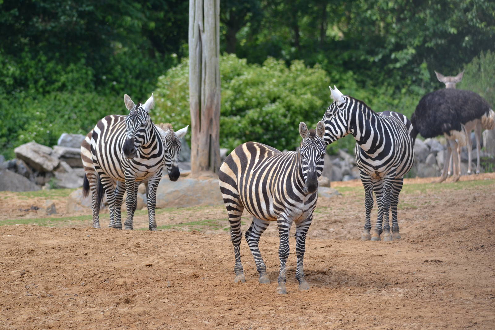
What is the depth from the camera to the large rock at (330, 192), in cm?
6450.0
